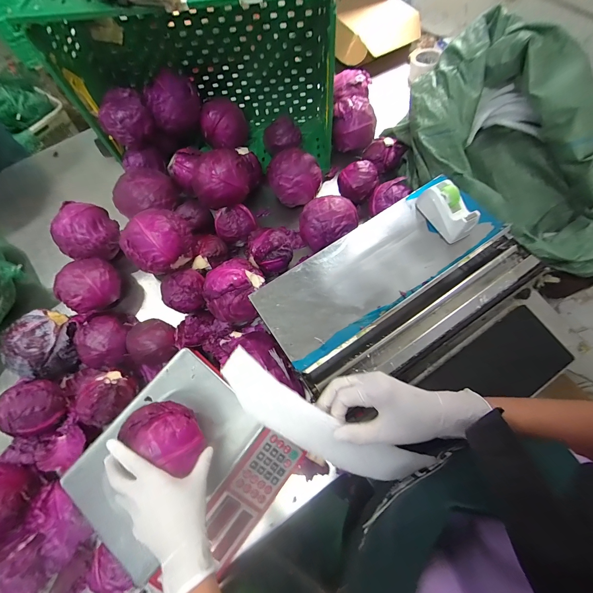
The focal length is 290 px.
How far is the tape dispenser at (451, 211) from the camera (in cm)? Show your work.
Opposite edges: (428, 188), (468, 235)
True size: about 11.8 cm
Size in the image = sqrt((468 - 428)^2 + (235 - 188)^2) = 62 px
Depth = focal length * true size / size in the image = 290 * 11.8 / 62 = 55.2 cm
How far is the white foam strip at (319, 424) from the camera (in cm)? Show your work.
Opposite edges: (221, 368), (410, 475)
True size: about 24.2 cm
Size in the image = sqrt((410 - 221)^2 + (475 - 368)^2) = 217 px
Depth = focal length * true size / size in the image = 290 * 24.2 / 217 = 32.3 cm
